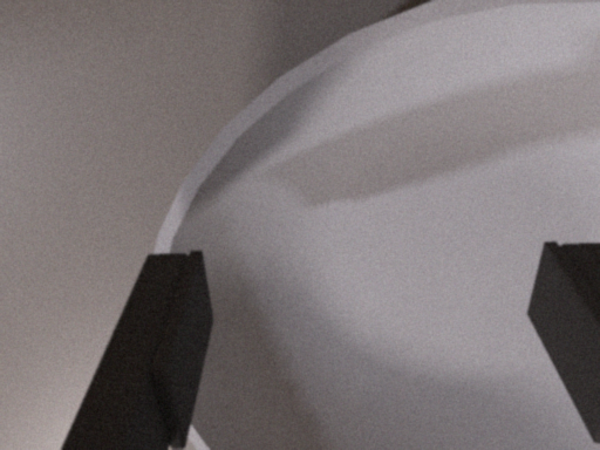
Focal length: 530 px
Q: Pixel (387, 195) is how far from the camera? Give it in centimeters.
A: approx. 13.0 cm
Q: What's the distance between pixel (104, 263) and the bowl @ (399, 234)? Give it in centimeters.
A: approx. 8.0 cm
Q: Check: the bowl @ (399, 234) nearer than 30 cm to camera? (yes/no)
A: yes
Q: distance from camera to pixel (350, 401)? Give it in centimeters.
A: approx. 16.1 cm
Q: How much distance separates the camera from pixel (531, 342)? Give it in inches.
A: approx. 6.0 in
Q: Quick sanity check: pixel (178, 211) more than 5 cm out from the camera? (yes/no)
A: yes
